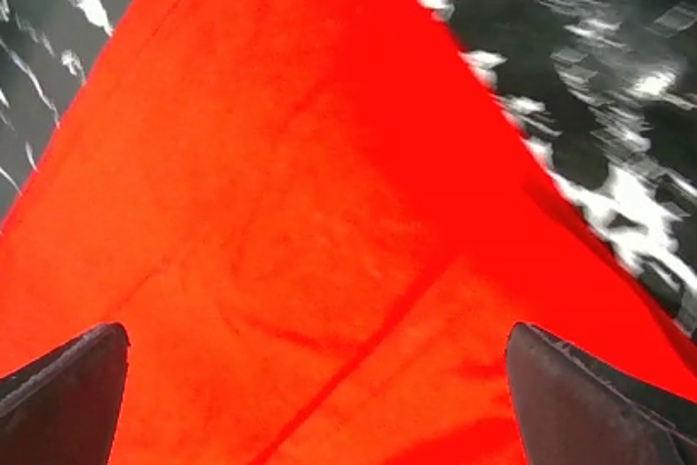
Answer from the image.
Query: Along the gripper's pointing direction, would the red cloth @ (283, 186) lie beyond a 280 mm advance?
Result: No.
Query: How far left/right must the TCP travel to sit in line with the red cloth @ (283, 186) (millimeters)?
Result: 17 mm left.
